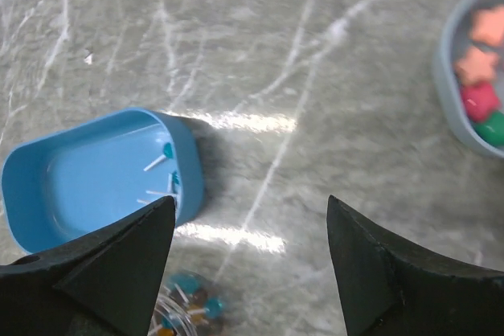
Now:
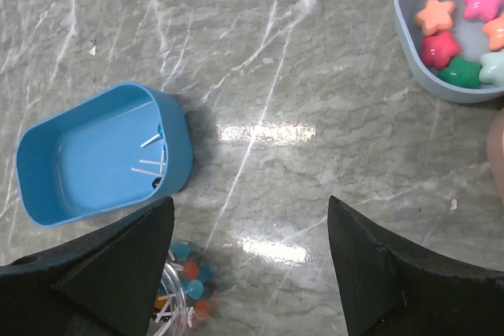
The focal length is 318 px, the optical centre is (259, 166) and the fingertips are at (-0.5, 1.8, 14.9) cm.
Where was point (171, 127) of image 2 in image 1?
[181, 154]
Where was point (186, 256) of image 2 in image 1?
[194, 291]
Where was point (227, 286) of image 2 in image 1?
[237, 322]
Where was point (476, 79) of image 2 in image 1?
out of view
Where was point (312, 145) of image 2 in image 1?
[334, 185]
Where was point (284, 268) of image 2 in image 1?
[299, 308]
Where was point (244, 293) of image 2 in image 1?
[255, 330]
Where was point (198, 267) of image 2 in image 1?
[206, 301]
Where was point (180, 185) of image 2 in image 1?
[188, 215]
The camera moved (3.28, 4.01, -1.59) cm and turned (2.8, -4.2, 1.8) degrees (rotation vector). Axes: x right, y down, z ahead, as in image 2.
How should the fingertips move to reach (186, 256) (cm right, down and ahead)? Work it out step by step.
Match in image 1: (194, 291)
Lens distortion: small
Without the rotation = (194, 291) rotated by (-2.8, 4.2, -1.8) degrees = (221, 309)
Disparity in y = 309 - 256 = 53 px
Pixels from centre = 309 - 166 = 143 px
Depth = (focal length * move down - pixels from centre * move ahead) / disparity = (318 * 4.01 - 143 * (-1.59)) / 53 = (1275.18 - (-227.37)) / 53 = 1502.55 / 53 = 28.3 cm
Right of the camera = (x - centre x) * depth / focal length = (186 - 259) * 28.3 / 318 = -6.5 cm
Down from the camera = (y - centre y) * depth / focal length = (256 - 166) * 28.3 / 318 = 8.0 cm
Offset = (right, down, depth) - fingertips = (-6.5, 8.0, 28.3) - (-0.5, 1.8, 14.9) = (-6.0, 6.2, 13.4) cm
Between the fingers? no
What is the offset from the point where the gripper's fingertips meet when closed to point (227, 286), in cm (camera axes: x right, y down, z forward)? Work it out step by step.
Match in image 1: (237, 322)
Lens distortion: small
Without the rotation = (237, 322) rotated by (-2.8, 4.2, -1.8) degrees = (265, 342)
Disparity in y = 342 - 286 = 56 px
Pixels from centre = 342 - 166 = 176 px
Depth = (focal length * move down - pixels from centre * move ahead) / disparity = (318 * 4.01 - 176 * (-1.59)) / 56 = (1275.18 - (-279.84)) / 56 = 1555.02 / 56 = 27.8 cm
Right of the camera = (x - centre x) * depth / focal length = (227 - 259) * 27.8 / 318 = -2.8 cm
Down from the camera = (y - centre y) * depth / focal length = (286 - 166) * 27.8 / 318 = 10.5 cm
Offset = (right, down, depth) - fingertips = (-2.8, 10.5, 27.8) - (-0.5, 1.8, 14.9) = (-2.3, 8.7, 12.9) cm
Between the fingers? no
